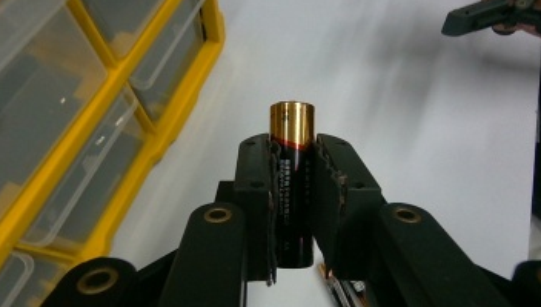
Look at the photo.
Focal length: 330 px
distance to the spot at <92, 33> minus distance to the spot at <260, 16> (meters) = -0.213
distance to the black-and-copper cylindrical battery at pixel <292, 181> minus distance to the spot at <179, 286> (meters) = 0.041
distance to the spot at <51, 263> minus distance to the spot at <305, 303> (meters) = -0.048
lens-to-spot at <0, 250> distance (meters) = 0.173
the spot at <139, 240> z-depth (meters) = 0.290
